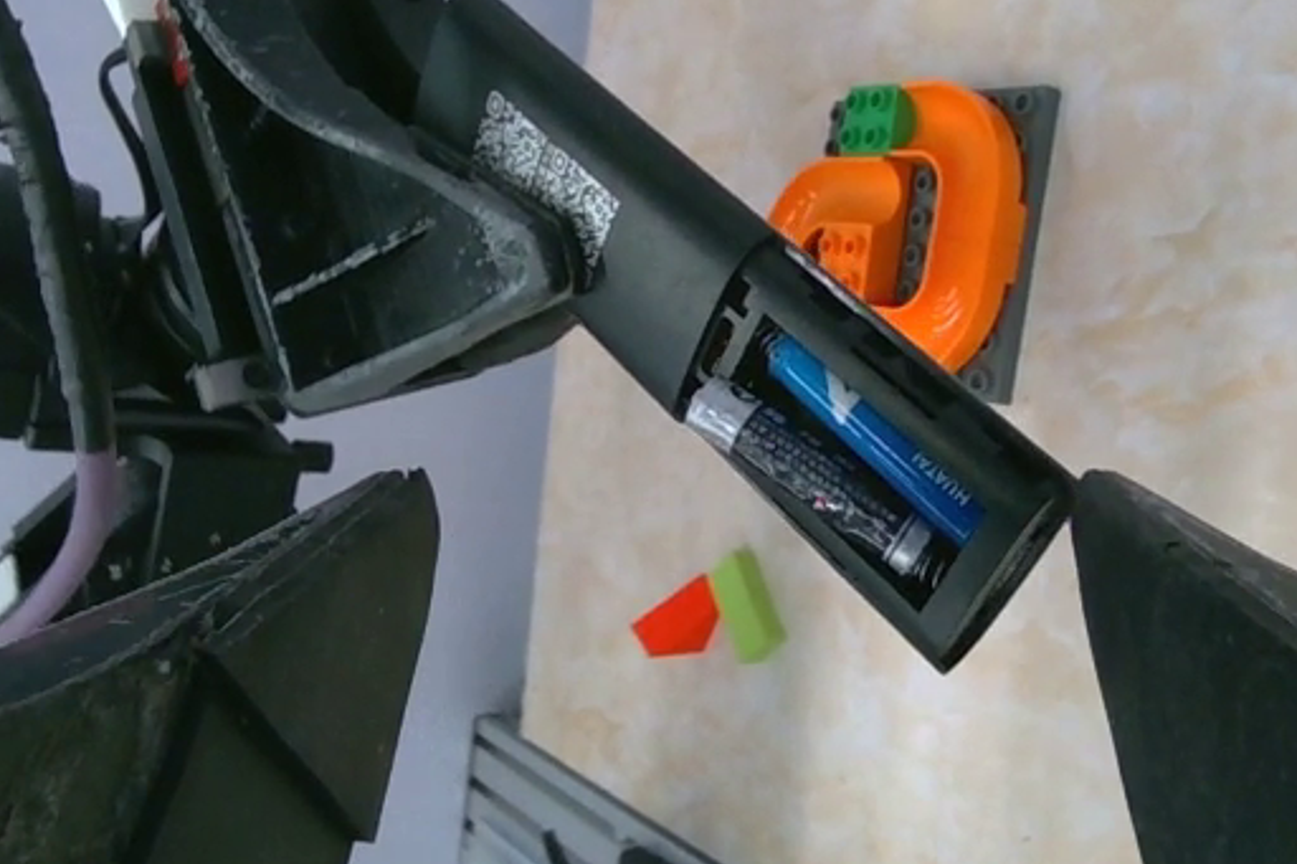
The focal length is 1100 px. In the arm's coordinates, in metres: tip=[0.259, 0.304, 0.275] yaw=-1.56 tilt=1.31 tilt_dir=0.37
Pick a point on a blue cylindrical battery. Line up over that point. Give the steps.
Blue cylindrical battery: pixel (943, 500)
Where the gripper would land: (866, 504)
Offset right in the picture ≈ 0.013 m
Offset up in the picture ≈ 0.000 m
Picture right, in the arm's axes = (cos(yaw), sin(yaw)) = (cos(-1.56), sin(-1.56)) = (0.011, -1.000)
Picture up, in the arm's axes = (-sin(yaw), cos(yaw)) = (1.000, 0.011)
Move = offset right × picture right + offset up × picture up = 0.013 × (0.011, -1.000) + 0.000 × (1.000, 0.011) = (0.000, -0.013) m
Target = tip + move = (0.259, 0.304) + (0.000, -0.013) = (0.259, 0.291) m
Length of the move = √(0.000² + (-0.013)²) = 0.013 m
Lined up to begin with (within 0.02 m)? 0.013 < 0.02, so yes
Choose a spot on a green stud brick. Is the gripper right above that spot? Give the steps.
Green stud brick: pixel (740, 586)
Where the gripper would land: (866, 504)
Offset right in the picture ≈ -0.326 m
Offset up in the picture ≈ 0.003 m
Picture right, in the arm's axes = (cos(yaw), sin(yaw)) = (cos(-1.56), sin(-1.56)) = (0.011, -1.000)
Picture up, in the arm's axes = (-sin(yaw), cos(yaw)) = (1.000, 0.011)
Move = offset right × picture right + offset up × picture up = -0.326 × (0.011, -1.000) + 0.003 × (1.000, 0.011) = (-0.001, 0.326) m
Target = tip + move = (0.259, 0.304) + (-0.001, 0.326) = (0.258, 0.630) m
Length of the move = √((-0.001)² + 0.326²) = 0.326 m
Lined up (within 0.02 m)? 0.326 ≥ 0.02, so no
